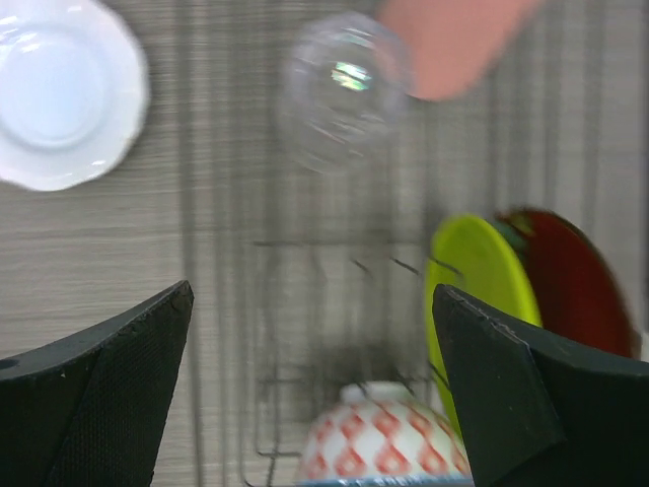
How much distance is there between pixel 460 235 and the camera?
0.259 meters

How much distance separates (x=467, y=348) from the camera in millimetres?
117

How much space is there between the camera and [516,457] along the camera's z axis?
0.090 metres

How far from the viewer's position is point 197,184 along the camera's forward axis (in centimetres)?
31.5

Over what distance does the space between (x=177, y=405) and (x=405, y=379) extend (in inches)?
7.47

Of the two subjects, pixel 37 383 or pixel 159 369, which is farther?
pixel 159 369

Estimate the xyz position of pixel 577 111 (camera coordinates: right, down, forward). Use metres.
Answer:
(0.207, -0.110, 0.323)

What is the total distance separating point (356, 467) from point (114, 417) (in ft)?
0.540

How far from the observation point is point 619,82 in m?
0.323

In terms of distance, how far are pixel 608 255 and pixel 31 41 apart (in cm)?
48.6

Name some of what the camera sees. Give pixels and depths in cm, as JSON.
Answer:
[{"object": "dark red patterned plate", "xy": [570, 294], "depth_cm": 20.9}, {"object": "yellow-green plate", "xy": [483, 258], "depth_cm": 23.1}]

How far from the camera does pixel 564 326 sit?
0.684 ft

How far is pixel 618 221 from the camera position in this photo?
331 mm

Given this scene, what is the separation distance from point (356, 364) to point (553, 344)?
0.255m

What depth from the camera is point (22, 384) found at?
0.064 metres

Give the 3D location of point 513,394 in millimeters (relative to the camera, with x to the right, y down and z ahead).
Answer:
(43, 34, 91)

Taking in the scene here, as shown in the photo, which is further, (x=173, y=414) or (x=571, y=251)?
(x=173, y=414)

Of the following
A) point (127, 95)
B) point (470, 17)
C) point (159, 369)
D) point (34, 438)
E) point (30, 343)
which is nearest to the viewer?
point (34, 438)
